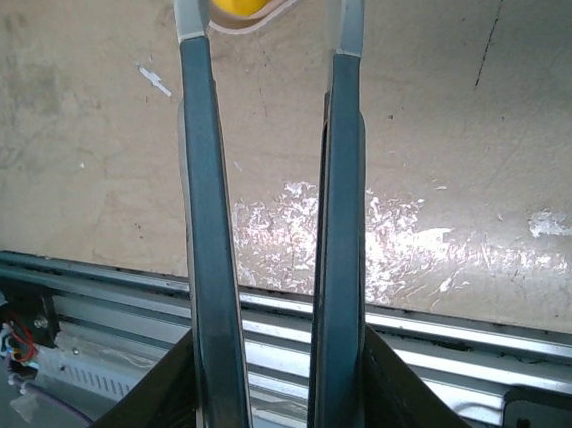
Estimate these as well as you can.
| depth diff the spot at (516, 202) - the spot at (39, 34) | -10.6 cm. |
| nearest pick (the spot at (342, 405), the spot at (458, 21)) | The spot at (342, 405). |
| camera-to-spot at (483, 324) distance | 22.5 cm. |
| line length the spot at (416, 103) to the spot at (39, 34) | 29.8 cm. |
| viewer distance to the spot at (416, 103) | 20.7 cm. |
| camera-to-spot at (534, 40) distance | 17.9 cm. |
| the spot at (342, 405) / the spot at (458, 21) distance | 18.6 cm. |
